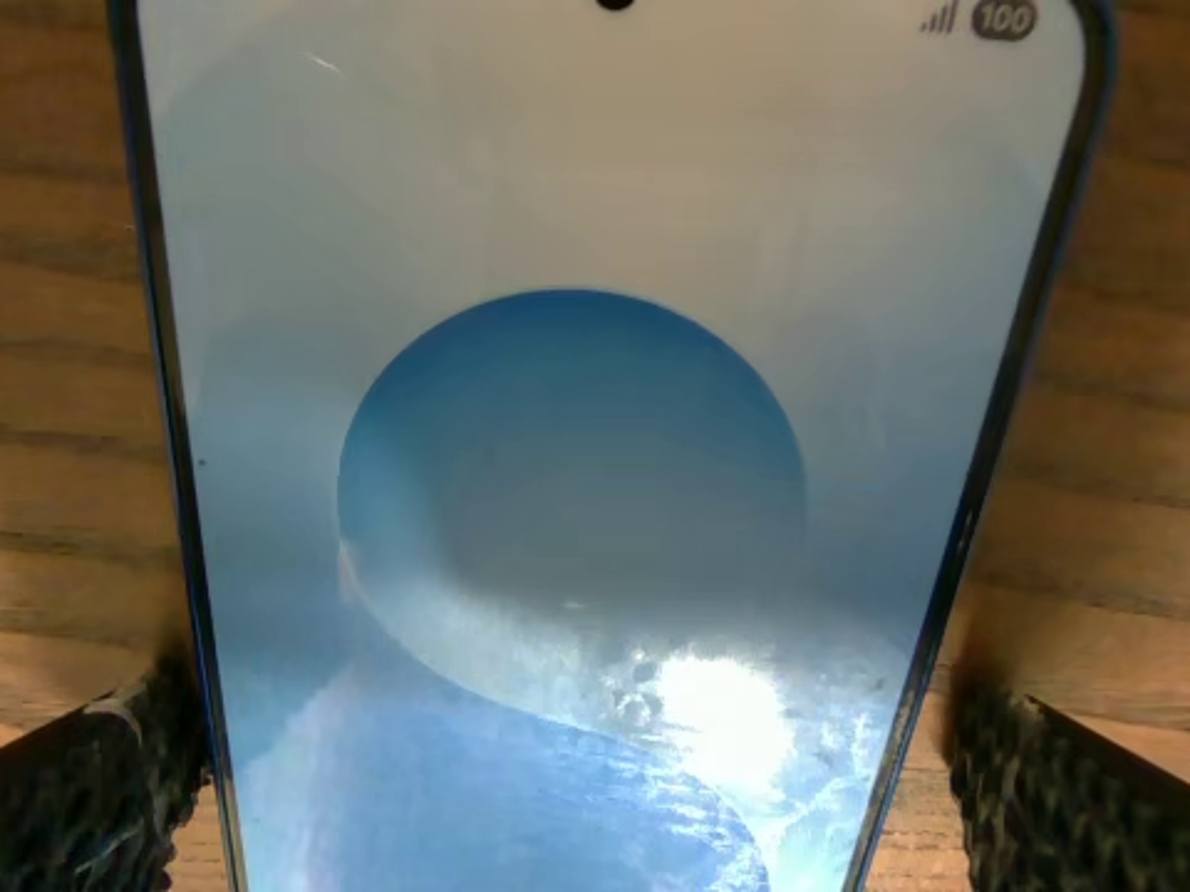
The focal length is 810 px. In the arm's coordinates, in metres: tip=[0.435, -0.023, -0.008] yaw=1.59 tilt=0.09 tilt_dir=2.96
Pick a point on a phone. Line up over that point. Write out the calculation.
Phone: pixel (603, 256)
Spot straight below the gripper: (576, 731)
Offset right in the picture ≈ 0.002 m
Offset up in the picture ≈ 0.056 m
Picture right, in the arm's axes = (cos(yaw), sin(yaw)) = (cos(1.59), sin(1.59)) = (-0.019, 1.000)
Picture up, in the arm's axes = (-sin(yaw), cos(yaw)) = (-1.000, -0.019)
Move = offset right × picture right + offset up × picture up = 0.002 × (-0.019, 1.000) + 0.056 × (-1.000, -0.019) = (-0.056, 0.001) m
New position = tip + move = (0.435, -0.023) + (-0.056, 0.001) = (0.379, -0.022) m
Length of the move = √((-0.056)² + 0.001²) = 0.056 m
Lined up before moving (within 0.02 m)? 0.056 ≥ 0.02, so no
